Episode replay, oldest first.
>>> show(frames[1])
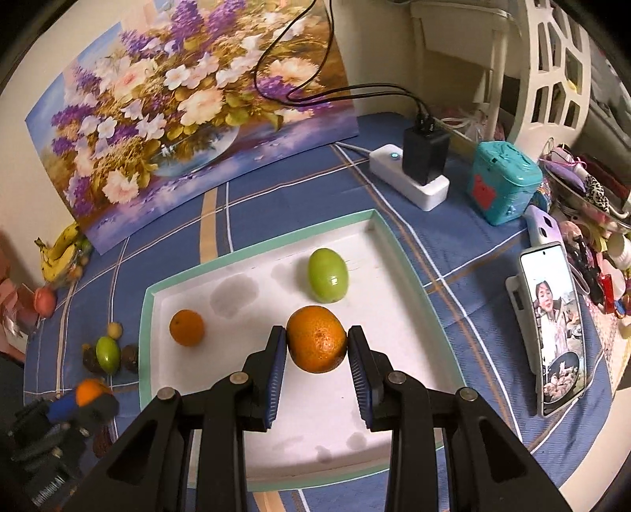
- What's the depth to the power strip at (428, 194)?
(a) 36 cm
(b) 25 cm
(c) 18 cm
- (b) 25 cm
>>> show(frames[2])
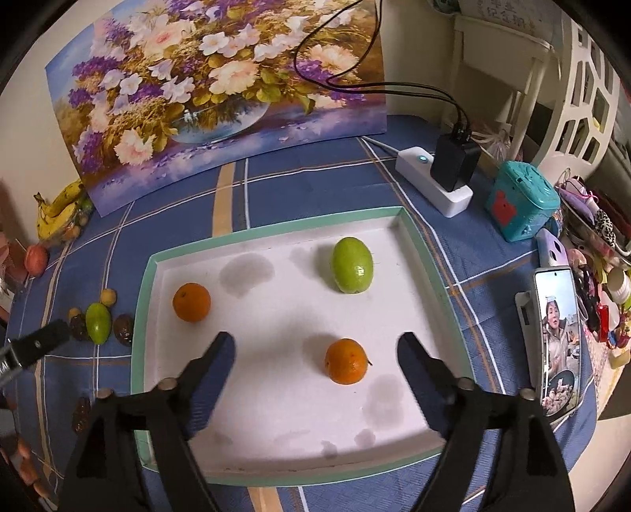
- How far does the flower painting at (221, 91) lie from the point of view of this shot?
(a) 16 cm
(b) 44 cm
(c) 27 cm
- (c) 27 cm
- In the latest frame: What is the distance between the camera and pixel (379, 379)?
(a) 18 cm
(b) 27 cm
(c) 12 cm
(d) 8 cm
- (a) 18 cm
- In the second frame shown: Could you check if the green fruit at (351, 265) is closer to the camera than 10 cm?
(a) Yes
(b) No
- (b) No
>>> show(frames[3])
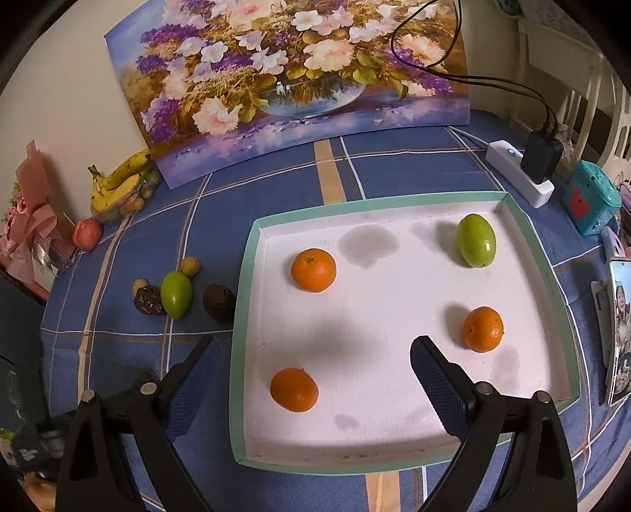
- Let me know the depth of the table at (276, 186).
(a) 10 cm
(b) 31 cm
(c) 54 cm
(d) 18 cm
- (b) 31 cm
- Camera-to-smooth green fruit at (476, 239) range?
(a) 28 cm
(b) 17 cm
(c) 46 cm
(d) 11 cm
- (b) 17 cm
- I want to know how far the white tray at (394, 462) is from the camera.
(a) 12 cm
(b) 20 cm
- (a) 12 cm
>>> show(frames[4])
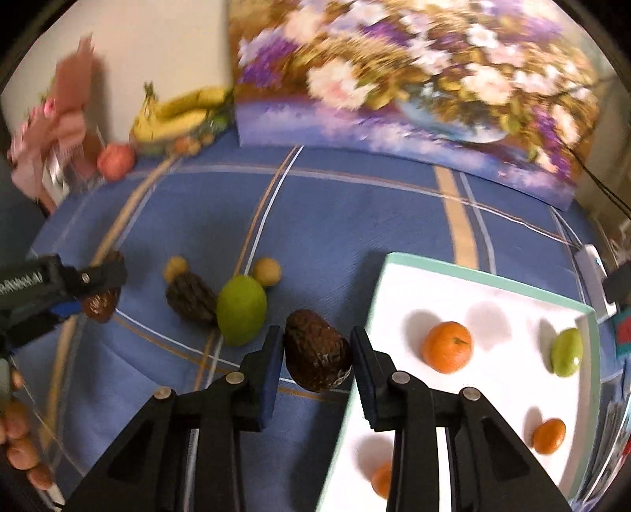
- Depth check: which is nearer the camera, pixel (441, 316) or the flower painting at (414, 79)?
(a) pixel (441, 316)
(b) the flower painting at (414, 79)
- (a) pixel (441, 316)
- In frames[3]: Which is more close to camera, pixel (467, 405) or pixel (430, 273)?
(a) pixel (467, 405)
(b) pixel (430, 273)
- (a) pixel (467, 405)
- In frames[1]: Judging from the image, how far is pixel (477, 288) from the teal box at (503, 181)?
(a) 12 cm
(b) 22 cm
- (a) 12 cm
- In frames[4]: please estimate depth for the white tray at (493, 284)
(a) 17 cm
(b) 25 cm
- (a) 17 cm
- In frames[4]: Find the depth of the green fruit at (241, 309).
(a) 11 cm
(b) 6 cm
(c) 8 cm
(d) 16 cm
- (d) 16 cm
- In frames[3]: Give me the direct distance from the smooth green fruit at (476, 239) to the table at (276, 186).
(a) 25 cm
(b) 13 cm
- (a) 25 cm
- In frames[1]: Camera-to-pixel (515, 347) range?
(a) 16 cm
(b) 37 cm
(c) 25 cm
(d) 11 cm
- (a) 16 cm
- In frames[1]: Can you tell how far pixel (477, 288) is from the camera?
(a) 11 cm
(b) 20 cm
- (b) 20 cm
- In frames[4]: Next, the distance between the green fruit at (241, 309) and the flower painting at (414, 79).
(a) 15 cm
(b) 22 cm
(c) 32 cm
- (c) 32 cm
